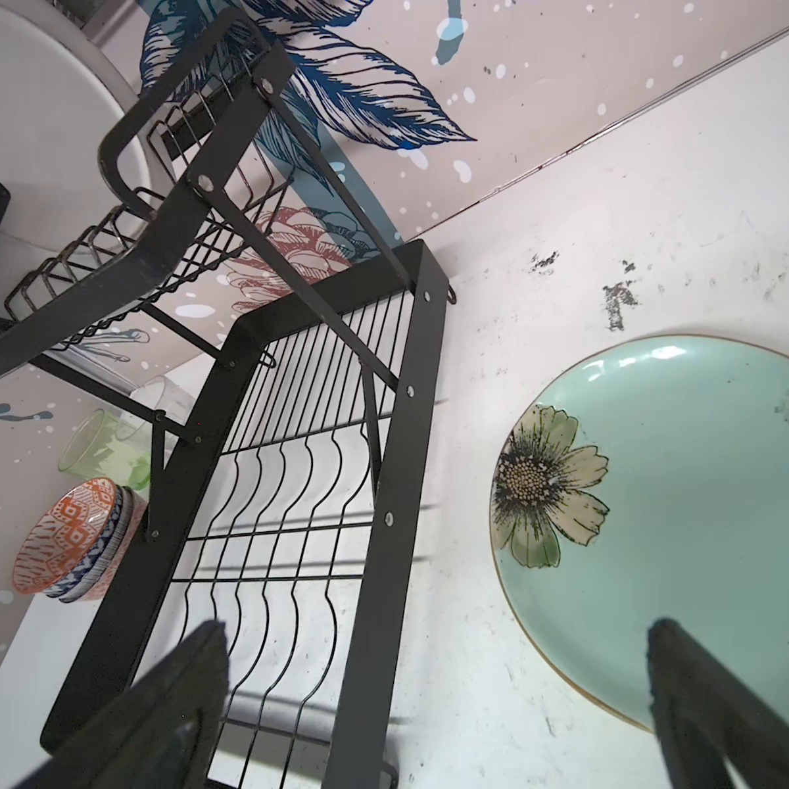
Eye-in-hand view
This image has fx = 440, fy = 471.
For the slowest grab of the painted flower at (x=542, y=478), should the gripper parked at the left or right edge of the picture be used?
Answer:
left
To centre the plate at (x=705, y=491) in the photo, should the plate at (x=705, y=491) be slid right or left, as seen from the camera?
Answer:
left
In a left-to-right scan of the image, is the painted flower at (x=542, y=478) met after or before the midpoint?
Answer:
after
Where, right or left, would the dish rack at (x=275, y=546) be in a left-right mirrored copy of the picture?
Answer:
right
